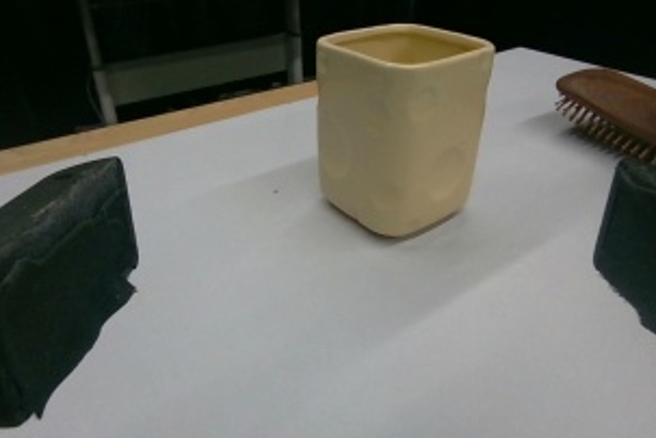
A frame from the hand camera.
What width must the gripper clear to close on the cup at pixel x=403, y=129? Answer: Best guess: 9.9 cm.
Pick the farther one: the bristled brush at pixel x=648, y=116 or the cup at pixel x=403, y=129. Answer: That would be the bristled brush.
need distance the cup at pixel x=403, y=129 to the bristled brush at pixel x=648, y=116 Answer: About 26.1 cm.
